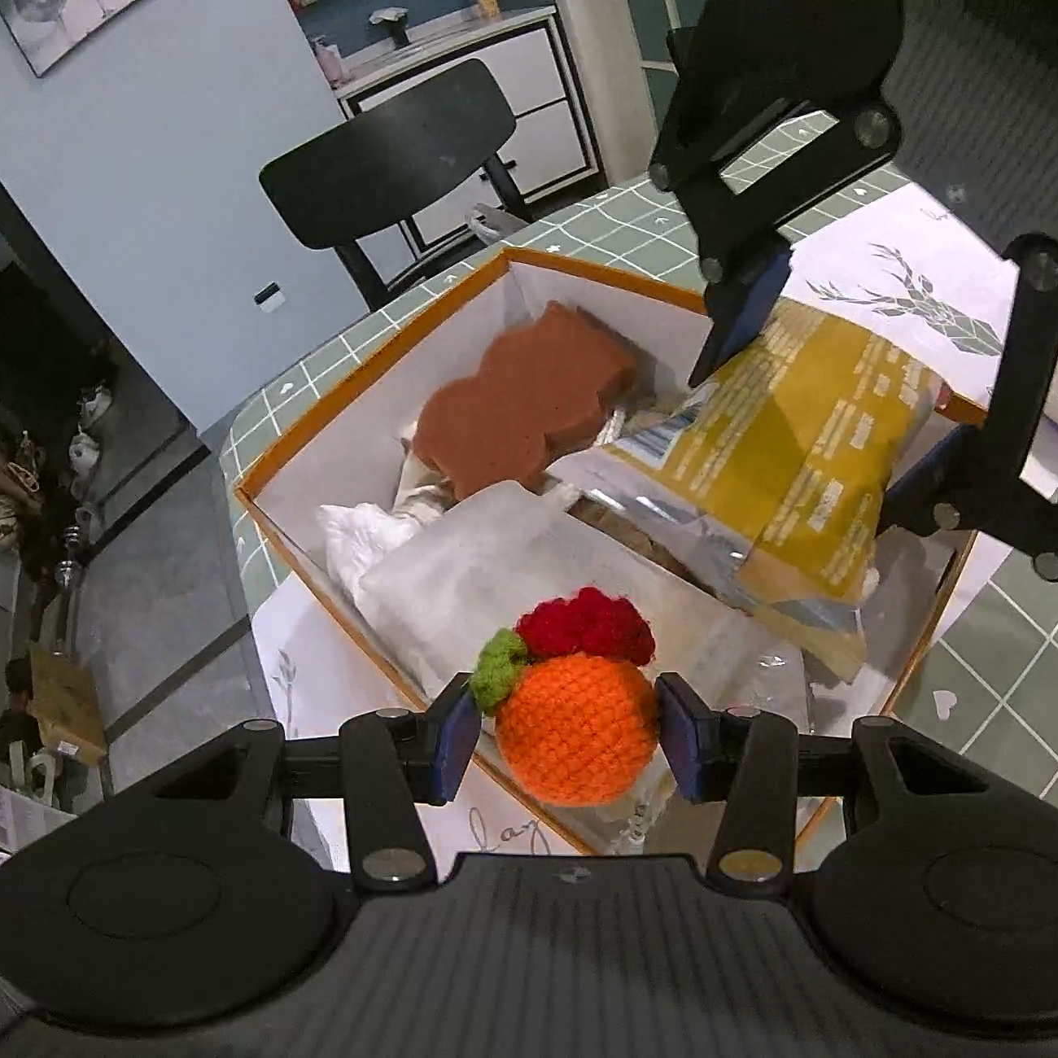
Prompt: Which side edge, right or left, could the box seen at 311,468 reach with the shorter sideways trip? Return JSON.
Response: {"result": "left"}

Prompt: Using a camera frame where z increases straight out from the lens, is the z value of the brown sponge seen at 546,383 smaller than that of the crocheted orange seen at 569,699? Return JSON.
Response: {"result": "no"}

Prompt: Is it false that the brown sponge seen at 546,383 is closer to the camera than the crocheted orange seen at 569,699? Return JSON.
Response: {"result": "yes"}

